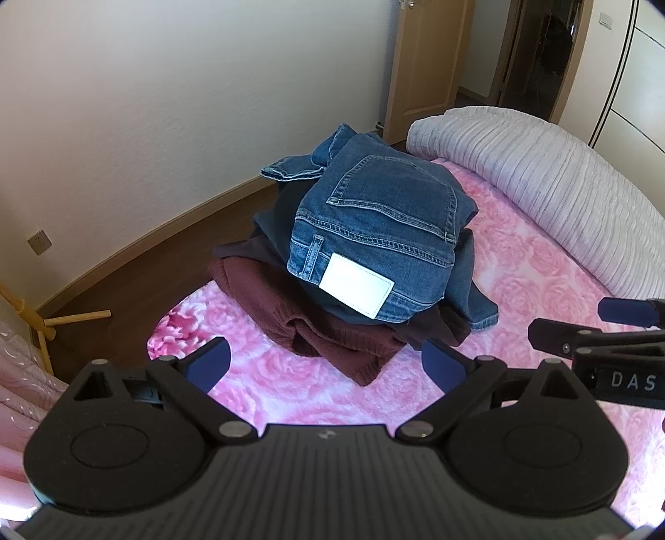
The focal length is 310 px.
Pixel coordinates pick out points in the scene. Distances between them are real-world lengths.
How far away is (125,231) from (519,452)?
1278mm

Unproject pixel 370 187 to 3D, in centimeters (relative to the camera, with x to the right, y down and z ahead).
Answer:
(4.7, -9.9, 34.3)

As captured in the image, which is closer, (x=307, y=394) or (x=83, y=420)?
(x=83, y=420)

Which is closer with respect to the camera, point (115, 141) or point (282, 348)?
point (282, 348)

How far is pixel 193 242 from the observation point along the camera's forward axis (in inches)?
45.89

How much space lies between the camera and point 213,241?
1.175 meters

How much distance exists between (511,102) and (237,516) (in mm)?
3033

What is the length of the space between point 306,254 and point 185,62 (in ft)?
2.999

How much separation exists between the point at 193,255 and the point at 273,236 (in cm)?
85.1

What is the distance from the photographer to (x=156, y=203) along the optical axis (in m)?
1.031

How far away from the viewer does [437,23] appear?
1.163 metres

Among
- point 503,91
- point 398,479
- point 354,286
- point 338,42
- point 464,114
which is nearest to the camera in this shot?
point 398,479

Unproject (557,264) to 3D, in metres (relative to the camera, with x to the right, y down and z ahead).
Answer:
(0.476, -0.020, 0.520)

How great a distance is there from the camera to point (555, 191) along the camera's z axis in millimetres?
535

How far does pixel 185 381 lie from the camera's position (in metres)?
0.081

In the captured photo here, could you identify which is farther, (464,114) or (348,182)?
(464,114)

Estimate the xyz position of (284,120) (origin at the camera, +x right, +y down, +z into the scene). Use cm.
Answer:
(-19.2, -65.3, 118.9)

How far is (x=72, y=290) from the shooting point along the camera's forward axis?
936mm

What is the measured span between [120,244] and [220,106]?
651 millimetres

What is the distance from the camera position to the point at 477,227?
1.874 ft

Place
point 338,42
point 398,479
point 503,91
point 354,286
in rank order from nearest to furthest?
point 398,479 → point 354,286 → point 338,42 → point 503,91

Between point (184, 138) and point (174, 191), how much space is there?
212 millimetres

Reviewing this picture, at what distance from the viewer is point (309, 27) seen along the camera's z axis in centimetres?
93.3
